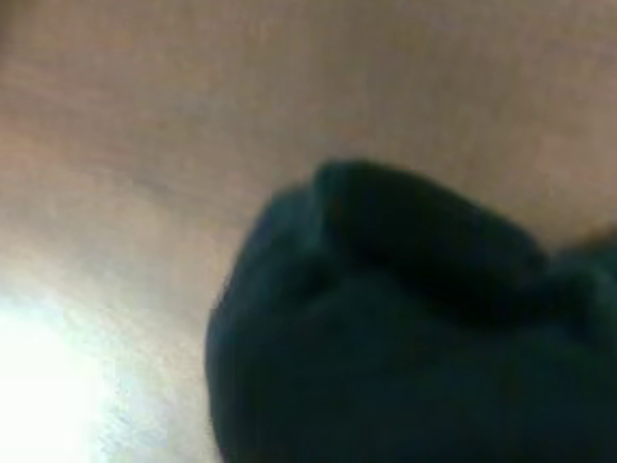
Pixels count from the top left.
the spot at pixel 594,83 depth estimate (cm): 27.9
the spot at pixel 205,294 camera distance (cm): 32.9
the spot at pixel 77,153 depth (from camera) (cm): 37.0
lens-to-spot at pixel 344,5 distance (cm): 32.4
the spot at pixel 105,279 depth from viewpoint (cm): 35.2
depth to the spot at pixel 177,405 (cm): 32.6
